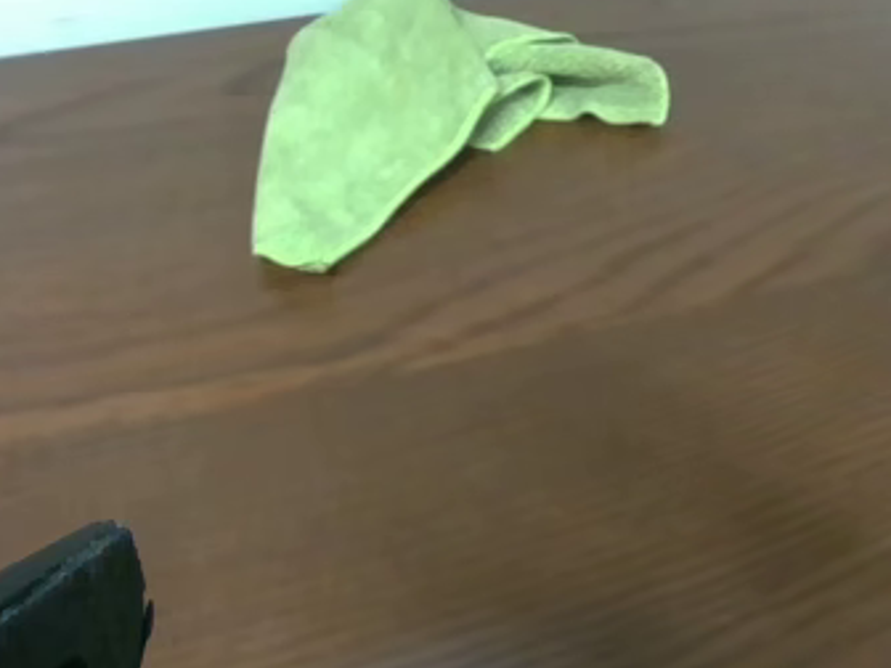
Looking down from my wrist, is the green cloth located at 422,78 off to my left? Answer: yes
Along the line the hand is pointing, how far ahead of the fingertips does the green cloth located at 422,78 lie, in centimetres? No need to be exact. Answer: 37 centimetres
